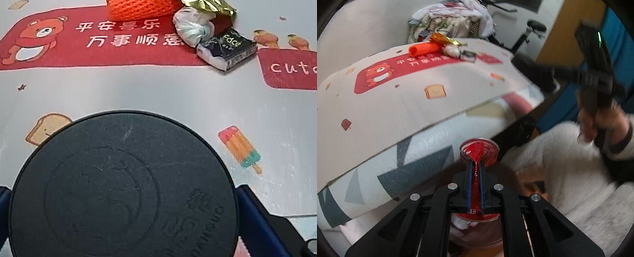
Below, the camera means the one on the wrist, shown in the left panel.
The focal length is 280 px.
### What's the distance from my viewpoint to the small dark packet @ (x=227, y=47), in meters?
About 0.312 m from the camera.

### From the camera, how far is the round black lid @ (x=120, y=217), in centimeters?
9.8 cm.

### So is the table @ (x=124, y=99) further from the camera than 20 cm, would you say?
yes

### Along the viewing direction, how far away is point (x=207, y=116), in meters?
Its depth is about 0.268 m.

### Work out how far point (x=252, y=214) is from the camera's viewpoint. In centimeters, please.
It's roughly 9.8 cm from the lens.

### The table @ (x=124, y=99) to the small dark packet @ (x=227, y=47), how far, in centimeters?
Roughly 13.5 cm in a straight line.

